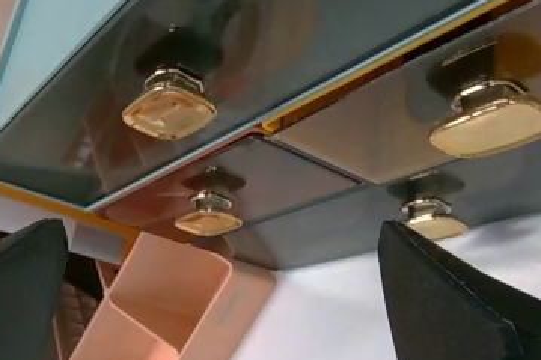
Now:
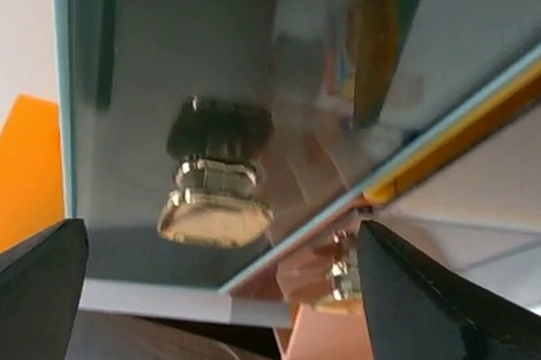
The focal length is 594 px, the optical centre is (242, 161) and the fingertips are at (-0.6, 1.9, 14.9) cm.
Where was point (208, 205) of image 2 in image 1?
[175, 98]
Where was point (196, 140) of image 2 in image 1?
[170, 57]
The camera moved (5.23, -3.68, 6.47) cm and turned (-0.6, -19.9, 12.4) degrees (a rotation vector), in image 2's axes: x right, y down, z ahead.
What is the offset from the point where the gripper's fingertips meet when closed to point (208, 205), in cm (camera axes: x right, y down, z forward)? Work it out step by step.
Match in image 1: (175, 98)
Lens distortion: small
Corrected for the turn = (175, 98) rotated by (0.6, 19.9, -12.4) degrees = (369, 84)
Parallax in x = 369 − 208 = 161 px
Pixels from centre = 369 − 242 = 127 px
Depth = (focal length × move right − pixels from centre × move ahead) ÷ parallax = (594 × 5.23 − 127 × 6.47) ÷ 161 = (3106.62 − 821.69) ÷ 161 = 2284.93 ÷ 161 = 14.2 cm
Right of the camera = (x − centre x) × depth ÷ focal length = (208 − 242) × 14.2 ÷ 594 = -0.8 cm
Down from the camera = (y − centre y) × depth ÷ focal length = (205 − 161) × 14.2 ÷ 594 = 1.1 cm
Offset = (right, down, depth) − fingertips = (-0.8, 1.1, 14.2) − (-0.6, 1.9, 14.9) = (-0.2, -0.8, -0.7) cm
Is that point where the fingertips would close? maybe
